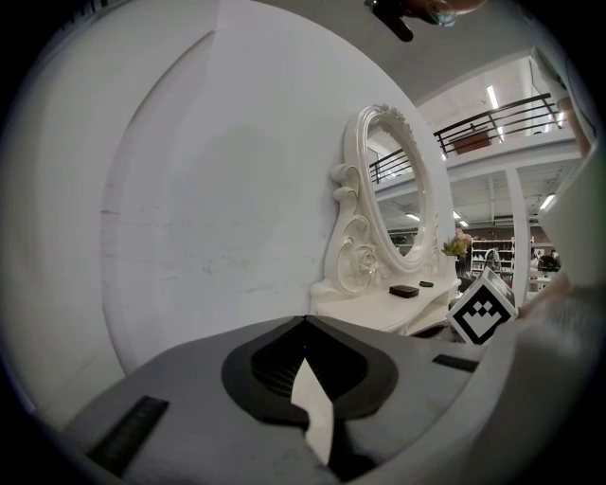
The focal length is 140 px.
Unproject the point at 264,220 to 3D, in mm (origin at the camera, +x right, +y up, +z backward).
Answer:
(-78, 45, -287)

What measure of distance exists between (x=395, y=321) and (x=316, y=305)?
158mm

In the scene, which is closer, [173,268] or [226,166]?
[173,268]

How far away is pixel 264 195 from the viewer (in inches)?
11.34

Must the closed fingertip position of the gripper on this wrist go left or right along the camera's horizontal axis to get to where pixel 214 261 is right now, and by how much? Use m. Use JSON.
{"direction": "left", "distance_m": 0.176}

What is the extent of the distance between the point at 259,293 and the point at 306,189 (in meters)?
0.253

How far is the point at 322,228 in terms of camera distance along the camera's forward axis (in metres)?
0.338

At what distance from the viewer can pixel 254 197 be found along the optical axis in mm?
280

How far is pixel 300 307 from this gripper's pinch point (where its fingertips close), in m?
0.221

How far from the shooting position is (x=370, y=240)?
0.352 meters

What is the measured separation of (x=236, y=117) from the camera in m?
0.257

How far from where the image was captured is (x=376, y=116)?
0.401 m

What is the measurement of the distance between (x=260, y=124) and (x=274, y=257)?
32.0 cm

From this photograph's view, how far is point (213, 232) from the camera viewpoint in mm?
248

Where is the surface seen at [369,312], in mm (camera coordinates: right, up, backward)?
(133, -139, -251)

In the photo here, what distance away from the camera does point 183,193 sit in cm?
22.3

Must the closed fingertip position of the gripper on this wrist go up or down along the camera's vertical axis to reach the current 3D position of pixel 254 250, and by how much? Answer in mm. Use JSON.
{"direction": "up", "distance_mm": 36}

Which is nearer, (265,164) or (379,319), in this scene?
(379,319)

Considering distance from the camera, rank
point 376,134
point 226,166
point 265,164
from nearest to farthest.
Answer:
point 226,166 < point 265,164 < point 376,134

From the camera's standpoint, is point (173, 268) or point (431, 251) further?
point (431, 251)

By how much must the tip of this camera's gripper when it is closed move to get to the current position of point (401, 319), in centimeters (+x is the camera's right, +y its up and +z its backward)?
(16.6, -8.3, -9.2)

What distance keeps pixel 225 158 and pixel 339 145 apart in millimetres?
314

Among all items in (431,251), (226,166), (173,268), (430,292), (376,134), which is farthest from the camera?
(431,251)

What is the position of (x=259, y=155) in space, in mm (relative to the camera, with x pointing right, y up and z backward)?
(-95, 192, -283)

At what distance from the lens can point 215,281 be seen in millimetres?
246

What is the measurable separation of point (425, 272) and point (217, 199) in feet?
2.539

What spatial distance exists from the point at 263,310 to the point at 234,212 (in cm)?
21.0
